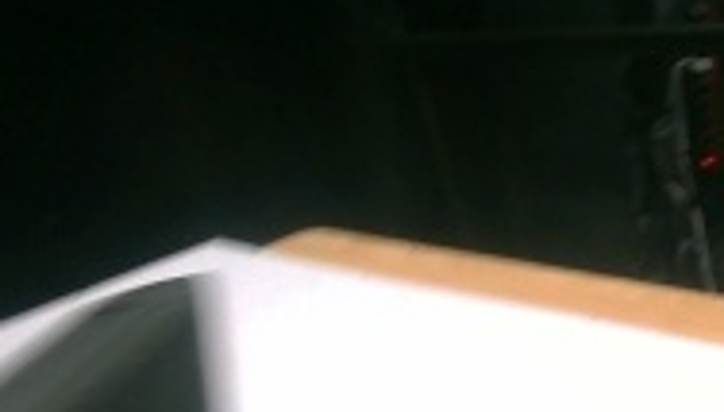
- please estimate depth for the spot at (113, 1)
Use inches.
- The spot at (113, 1) sits about 41.3in away.
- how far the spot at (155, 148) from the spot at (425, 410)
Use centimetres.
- The distance is about 76.4cm.
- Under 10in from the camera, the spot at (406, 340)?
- no
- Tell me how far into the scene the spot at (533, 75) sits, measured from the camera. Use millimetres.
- Close to 1722mm.
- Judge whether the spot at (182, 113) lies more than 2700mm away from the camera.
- no
